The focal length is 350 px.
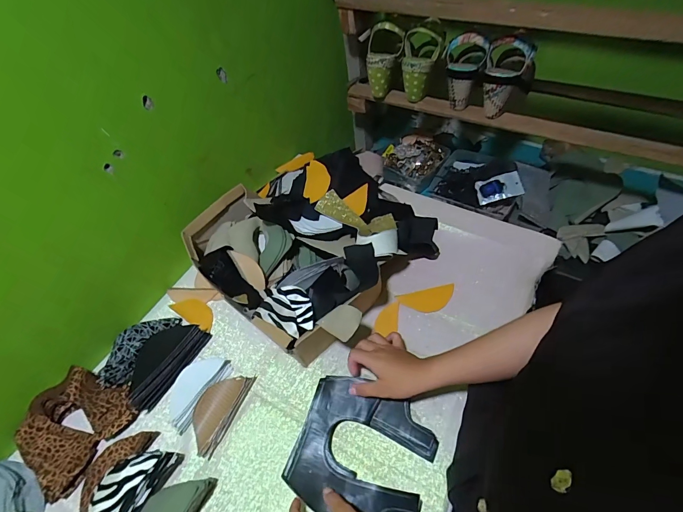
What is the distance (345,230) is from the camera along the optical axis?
65.3cm

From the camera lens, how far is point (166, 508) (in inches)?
17.74

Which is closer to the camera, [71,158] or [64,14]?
[64,14]

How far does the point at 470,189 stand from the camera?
0.862 metres

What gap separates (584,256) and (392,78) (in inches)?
22.50

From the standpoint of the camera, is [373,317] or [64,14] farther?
[373,317]

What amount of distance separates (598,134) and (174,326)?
2.740ft

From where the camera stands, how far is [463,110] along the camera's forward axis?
0.738m

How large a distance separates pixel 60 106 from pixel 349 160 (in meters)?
0.453

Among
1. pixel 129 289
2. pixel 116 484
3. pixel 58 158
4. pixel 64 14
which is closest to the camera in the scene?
pixel 64 14

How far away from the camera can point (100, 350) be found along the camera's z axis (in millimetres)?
614

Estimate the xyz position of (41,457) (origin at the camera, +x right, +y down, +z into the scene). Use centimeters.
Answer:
(-44.2, 29.7, 52.0)

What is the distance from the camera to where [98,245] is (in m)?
0.587

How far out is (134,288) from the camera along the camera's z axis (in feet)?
2.111

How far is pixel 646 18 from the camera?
48.0cm

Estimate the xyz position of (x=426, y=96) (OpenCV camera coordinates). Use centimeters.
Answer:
(18.4, -34.5, 76.3)

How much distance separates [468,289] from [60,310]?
0.705 meters

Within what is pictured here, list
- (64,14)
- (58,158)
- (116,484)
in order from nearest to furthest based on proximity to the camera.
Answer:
1. (64,14)
2. (116,484)
3. (58,158)

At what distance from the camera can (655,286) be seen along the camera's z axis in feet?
0.763

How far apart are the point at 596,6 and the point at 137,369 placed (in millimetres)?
928

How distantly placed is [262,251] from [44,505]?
1.592 ft

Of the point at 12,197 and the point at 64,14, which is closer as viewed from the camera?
the point at 64,14

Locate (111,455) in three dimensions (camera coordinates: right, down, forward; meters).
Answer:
(-0.338, 0.294, 0.520)
